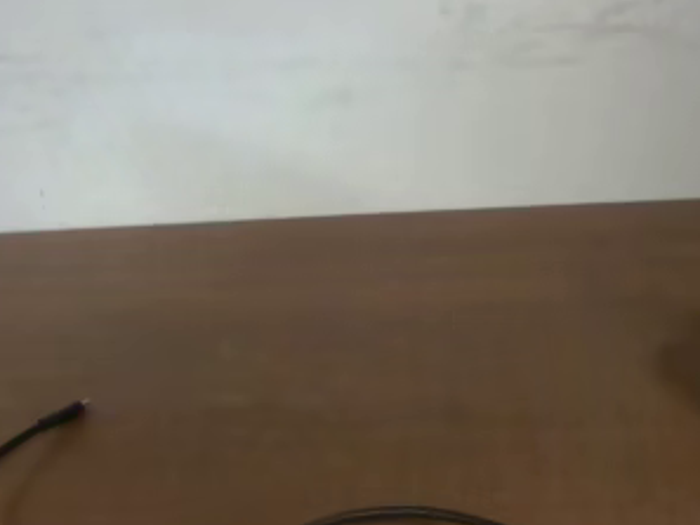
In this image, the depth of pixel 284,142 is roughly 0.616 metres.
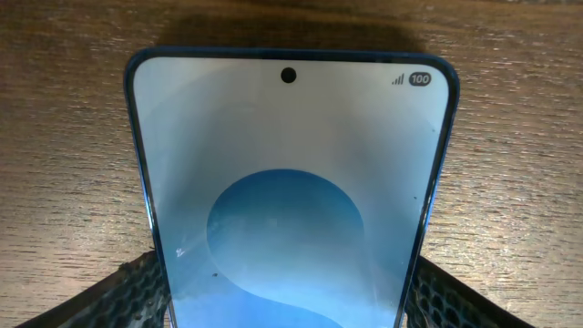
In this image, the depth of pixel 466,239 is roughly 0.094 metres.
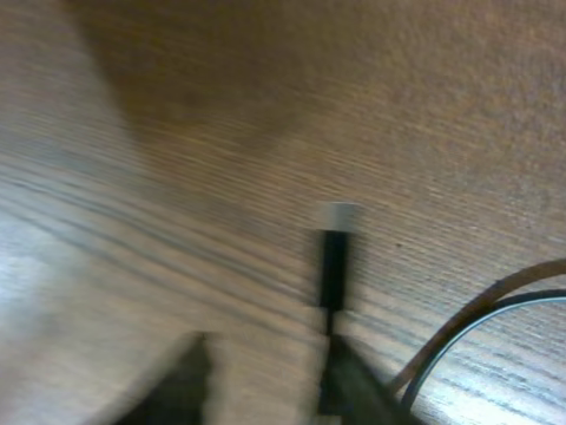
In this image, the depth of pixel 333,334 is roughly 0.170 metres.
